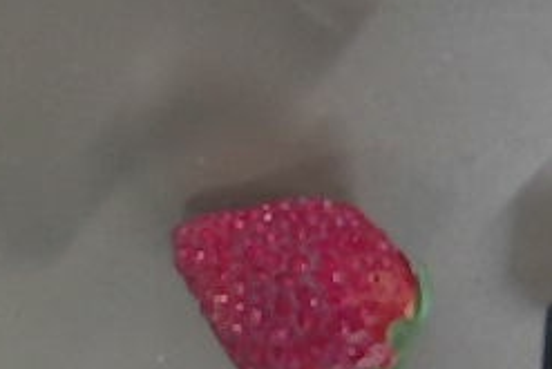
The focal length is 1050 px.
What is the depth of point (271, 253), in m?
0.154
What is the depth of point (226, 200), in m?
0.167
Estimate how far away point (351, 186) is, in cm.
16.8
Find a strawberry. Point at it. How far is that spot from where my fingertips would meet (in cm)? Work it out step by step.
Where the fingertips would meet: pixel (242, 336), depth ~ 15.9 cm
Strawberry: pixel (311, 298), depth ~ 14.9 cm
Ahead = object depth - fingertip depth = 14.9 - 15.9 = -1.0 cm
Right of the fingertips ~ 0.9 cm
Down from the fingertips ~ -0.8 cm
Distance = sqrt(ahead**2 + right**2 + down**2) = sqrt((-1.0)**2 + 0.9**2 + (-0.8)**2) = 1.6 cm
